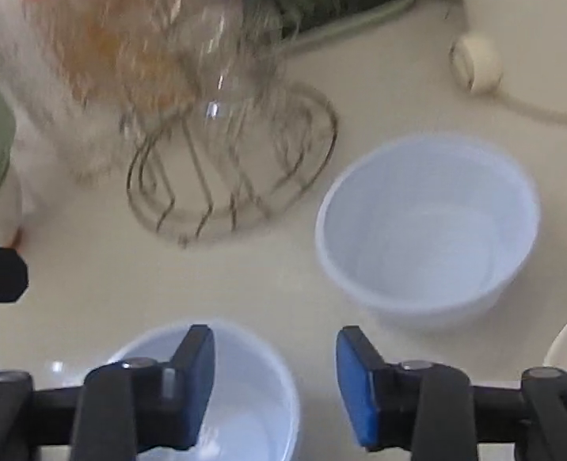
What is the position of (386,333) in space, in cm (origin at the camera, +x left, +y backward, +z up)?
(-5.6, -31.6, -5.7)

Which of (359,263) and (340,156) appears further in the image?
(340,156)

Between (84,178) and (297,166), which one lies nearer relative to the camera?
(297,166)

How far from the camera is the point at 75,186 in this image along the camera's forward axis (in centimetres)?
49.0

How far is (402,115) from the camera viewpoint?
42.6 cm

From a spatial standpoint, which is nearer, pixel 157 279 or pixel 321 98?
pixel 157 279

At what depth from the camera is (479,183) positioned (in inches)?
13.05

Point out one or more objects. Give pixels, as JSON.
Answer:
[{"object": "wire rack", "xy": [233, 161]}]

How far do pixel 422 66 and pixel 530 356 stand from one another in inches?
10.54

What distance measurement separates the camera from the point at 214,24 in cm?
33.5

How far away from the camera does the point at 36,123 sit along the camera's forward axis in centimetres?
43.8

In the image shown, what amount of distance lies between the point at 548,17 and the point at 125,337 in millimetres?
335

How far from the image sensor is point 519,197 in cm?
29.8

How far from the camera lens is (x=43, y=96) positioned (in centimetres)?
42.2

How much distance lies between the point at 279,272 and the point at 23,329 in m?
0.20

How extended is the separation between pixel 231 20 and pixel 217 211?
14.0cm

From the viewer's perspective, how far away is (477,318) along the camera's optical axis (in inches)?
11.25

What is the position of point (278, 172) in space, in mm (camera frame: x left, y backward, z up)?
(4, -417, 42)
